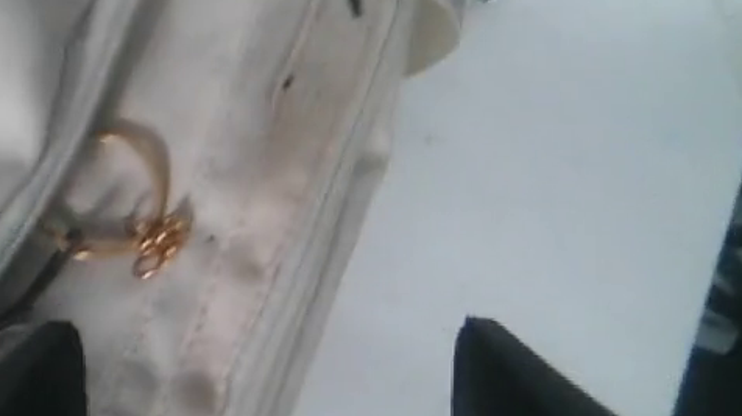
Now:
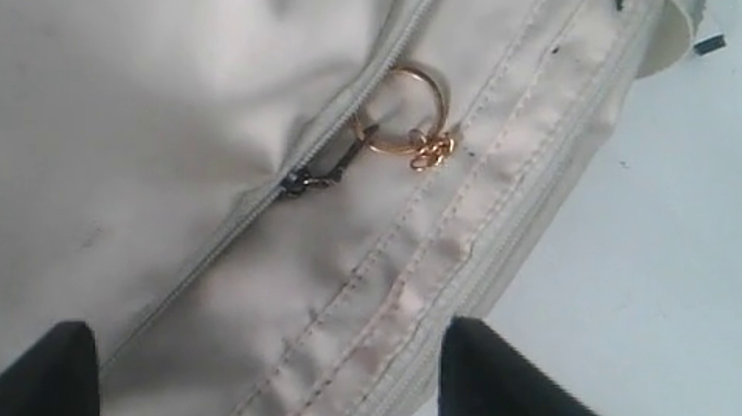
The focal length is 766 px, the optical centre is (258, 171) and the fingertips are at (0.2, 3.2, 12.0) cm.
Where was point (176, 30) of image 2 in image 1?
out of view
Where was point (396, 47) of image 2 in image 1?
[83, 121]
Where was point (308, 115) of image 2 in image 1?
out of view
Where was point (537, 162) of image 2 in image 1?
[292, 246]
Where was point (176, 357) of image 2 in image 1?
out of view
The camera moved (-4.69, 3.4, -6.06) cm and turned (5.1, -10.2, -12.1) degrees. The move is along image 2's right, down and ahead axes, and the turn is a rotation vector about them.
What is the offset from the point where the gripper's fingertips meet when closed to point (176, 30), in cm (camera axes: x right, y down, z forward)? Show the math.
Match in image 1: out of view, so can't triangulate
Depth ~ 20.6 cm
Right of the camera = (x - centre x) * depth / focal length = (176 - 258) * 20.6 / 766 = -2.2 cm
Down from the camera = (y - centre y) * depth / focal length = (30 - 171) * 20.6 / 766 = -3.8 cm
Offset = (right, down, depth) - fingertips = (-2.2, -3.8, 20.6) - (0.2, 3.2, 12.0) = (-2.4, -7.0, 8.6) cm
Between the fingers? no
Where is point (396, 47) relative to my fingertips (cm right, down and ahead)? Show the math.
Match in image 1: (83, 121)
Lens distortion: small
Without the rotation = (83, 121) rotated by (-5.1, 10.2, 12.1) degrees = (229, 169)
Disparity in x = 229 - 396 = -167 px
Pixels from centre = 229 - 258 = -29 px
Depth = (focal length * move right - pixels from centre * move ahead) / disparity = (766 * (-4.69) - (-29) * (-6.06)) / (-167) = (-3592.54 - 175.74) / (-167) = -3768.28 / (-167) = 22.6 cm
Right of the camera = (x - centre x) * depth / focal length = (396 - 258) * 22.6 / 766 = 4.1 cm
Down from the camera = (y - centre y) * depth / focal length = (47 - 171) * 22.6 / 766 = -3.7 cm
Offset = (right, down, depth) - fingertips = (4.1, -3.7, 22.6) - (0.2, 3.2, 12.0) = (3.9, -6.9, 10.6) cm
Between the fingers? no
